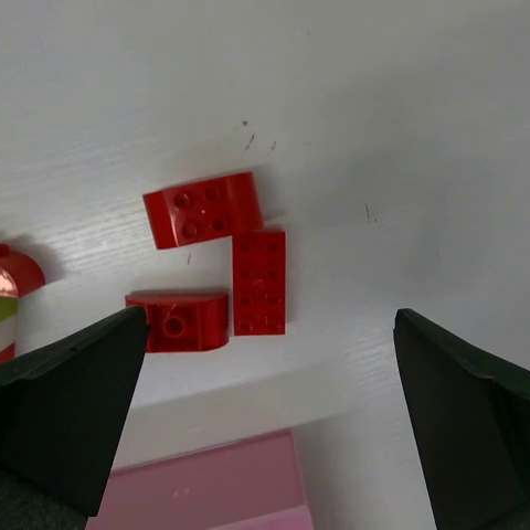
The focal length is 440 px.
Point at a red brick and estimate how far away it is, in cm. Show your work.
Location: (258, 282)
Opposite edges: (259, 230), (259, 335)
Span in the image = 335 - 230 = 105 px
Actual span ~ 6.3 cm
Distance = focal length * actual span / span in the image = 440 * 6.3 / 105 = 26.4 cm
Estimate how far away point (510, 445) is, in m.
0.072
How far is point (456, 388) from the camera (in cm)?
9.5
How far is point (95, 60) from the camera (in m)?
0.245
